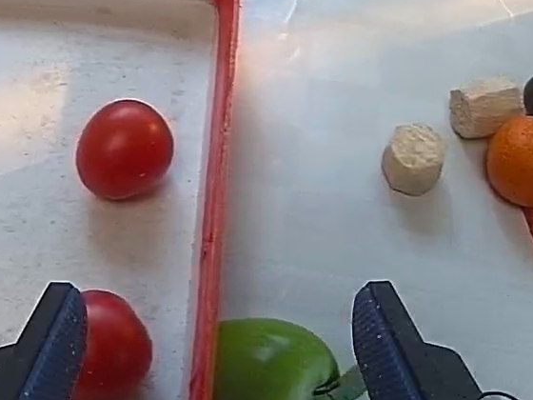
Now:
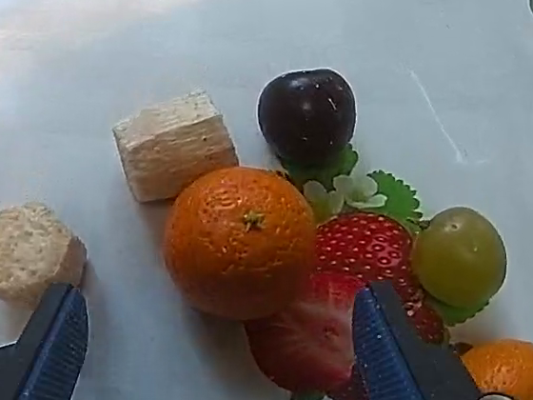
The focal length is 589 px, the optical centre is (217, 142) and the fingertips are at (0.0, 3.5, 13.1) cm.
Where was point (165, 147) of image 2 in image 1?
[490, 101]
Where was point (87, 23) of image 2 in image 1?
[405, 30]
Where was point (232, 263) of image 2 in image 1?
out of view
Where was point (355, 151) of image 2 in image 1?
out of view
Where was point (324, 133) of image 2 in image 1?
out of view
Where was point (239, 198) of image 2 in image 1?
out of view
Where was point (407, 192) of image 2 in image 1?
out of view
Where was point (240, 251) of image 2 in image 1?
out of view
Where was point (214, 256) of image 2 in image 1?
[531, 157]
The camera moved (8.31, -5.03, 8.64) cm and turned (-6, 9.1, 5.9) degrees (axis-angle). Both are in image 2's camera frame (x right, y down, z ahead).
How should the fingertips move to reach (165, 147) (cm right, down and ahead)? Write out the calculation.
Match in image 1: (490, 101)
Lens distortion: too large to triangulate
Depth by eye: about 14.2 cm
Right of the camera = (x - centre x) * depth / focal length = (165 - 217) * 14.2 / 589 = -1.3 cm
Down from the camera = (y - centre y) * depth / focal length = (147 - 142) * 14.2 / 589 = 0.1 cm
From the fingertips = (right, down, depth) - fingertips = (-1.3, 0.1, 14.2) - (0.0, 3.5, 13.1) = (-1.3, -3.4, 1.1) cm
Between the fingers? no
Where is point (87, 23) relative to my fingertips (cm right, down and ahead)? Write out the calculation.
Match in image 1: (405, 30)
Lens distortion: too large to triangulate
Depth by eye: about 18.6 cm
Right of the camera: about -4.3 cm
Down from the camera: about -3.9 cm
From the fingertips = (right, down, depth) - fingertips = (-4.3, -3.9, 18.6) - (0.0, 3.5, 13.1) = (-4.3, -7.4, 5.5) cm
Between the fingers? no
